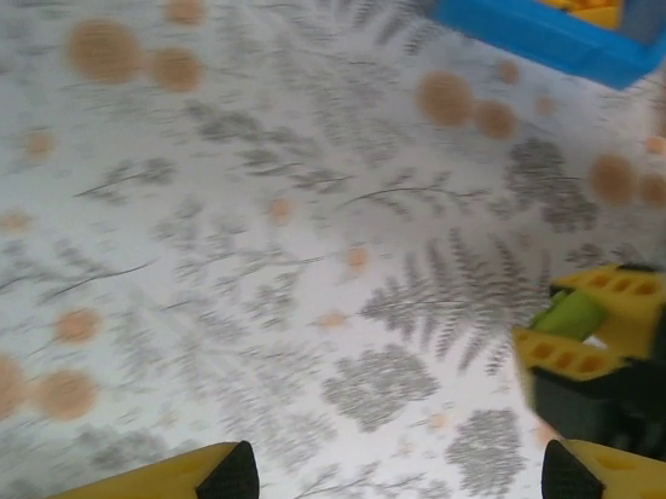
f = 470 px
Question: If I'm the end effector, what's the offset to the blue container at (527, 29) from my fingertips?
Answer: Right by 0.085 meters, up by 0.092 meters and forward by 0.276 meters.

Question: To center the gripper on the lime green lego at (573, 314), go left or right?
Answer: Right.

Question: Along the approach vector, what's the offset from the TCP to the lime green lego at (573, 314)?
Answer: Around 0.131 meters.

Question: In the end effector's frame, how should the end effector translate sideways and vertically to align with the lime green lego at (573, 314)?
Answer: Right by 0.086 meters and down by 0.038 meters.

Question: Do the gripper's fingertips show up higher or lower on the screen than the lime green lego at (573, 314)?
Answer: Lower.

